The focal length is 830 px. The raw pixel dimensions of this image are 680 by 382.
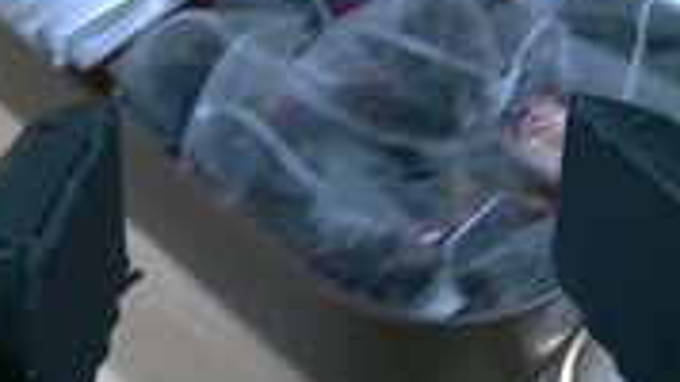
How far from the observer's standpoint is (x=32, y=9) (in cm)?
22.1

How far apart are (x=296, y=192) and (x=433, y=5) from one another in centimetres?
6.0

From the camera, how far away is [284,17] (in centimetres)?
22.7

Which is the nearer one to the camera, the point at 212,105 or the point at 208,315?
the point at 212,105

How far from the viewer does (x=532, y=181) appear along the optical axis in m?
0.195

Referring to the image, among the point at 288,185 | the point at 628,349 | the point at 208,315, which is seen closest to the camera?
the point at 628,349

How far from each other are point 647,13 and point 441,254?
0.089 meters

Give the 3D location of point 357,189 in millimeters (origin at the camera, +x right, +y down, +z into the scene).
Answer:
(4, -1, 191)

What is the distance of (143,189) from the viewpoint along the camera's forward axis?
0.209m

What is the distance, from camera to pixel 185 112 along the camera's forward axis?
8.26 inches

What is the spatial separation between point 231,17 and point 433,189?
0.240 feet

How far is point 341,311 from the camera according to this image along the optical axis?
0.550 feet

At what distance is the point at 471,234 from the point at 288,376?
67 millimetres

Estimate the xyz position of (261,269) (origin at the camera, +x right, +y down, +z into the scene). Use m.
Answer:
(-0.017, 0.017, 0.183)

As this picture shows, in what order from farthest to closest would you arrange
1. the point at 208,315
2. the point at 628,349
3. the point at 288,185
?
the point at 208,315
the point at 288,185
the point at 628,349

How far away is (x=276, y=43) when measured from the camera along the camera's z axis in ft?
0.722

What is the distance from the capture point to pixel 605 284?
94 millimetres

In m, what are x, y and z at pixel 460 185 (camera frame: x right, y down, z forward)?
(0.027, -0.002, 0.193)

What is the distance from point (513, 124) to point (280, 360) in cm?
8.6

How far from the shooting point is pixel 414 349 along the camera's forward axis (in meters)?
0.171

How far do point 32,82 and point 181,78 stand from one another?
0.044 m

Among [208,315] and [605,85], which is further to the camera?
[208,315]
